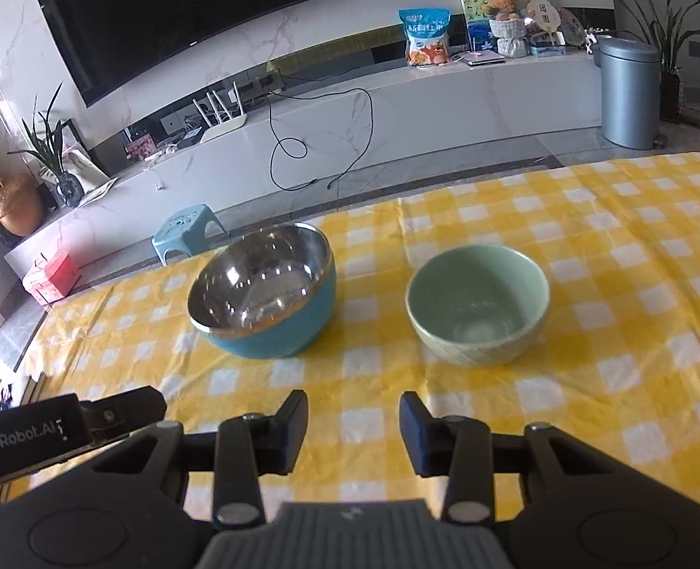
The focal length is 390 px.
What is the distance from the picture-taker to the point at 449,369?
0.277 metres

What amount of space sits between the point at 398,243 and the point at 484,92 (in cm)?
118.3

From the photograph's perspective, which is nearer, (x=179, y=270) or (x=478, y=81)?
(x=179, y=270)

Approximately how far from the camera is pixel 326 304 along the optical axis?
0.994 feet

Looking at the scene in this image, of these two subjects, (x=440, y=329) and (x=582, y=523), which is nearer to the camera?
(x=582, y=523)

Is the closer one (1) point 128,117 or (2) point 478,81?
(2) point 478,81

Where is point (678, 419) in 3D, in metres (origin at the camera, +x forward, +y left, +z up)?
(0.184, -0.221, -0.087)

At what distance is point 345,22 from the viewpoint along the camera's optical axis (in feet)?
4.335

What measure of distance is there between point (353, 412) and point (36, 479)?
377 mm

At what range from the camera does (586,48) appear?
118.8 centimetres

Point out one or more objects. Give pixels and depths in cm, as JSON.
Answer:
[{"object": "grey bin", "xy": [629, 91], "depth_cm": 100.9}, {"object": "pale green bowl", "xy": [479, 304], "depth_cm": 29.5}, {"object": "yellow checked tablecloth", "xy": [650, 320], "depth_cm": 24.5}, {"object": "blue stool", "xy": [187, 231], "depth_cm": 122.4}, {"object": "long white TV bench", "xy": [361, 125], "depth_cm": 137.1}]

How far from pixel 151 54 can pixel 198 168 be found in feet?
1.832

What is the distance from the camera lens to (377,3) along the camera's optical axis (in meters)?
1.263

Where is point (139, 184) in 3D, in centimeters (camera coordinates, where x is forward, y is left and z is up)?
(148.6, 90.1, 43.8)

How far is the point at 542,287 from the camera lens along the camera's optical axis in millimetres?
242

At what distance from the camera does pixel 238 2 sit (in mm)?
1169

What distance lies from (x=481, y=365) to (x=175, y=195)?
1580mm

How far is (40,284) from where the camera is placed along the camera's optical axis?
1518mm
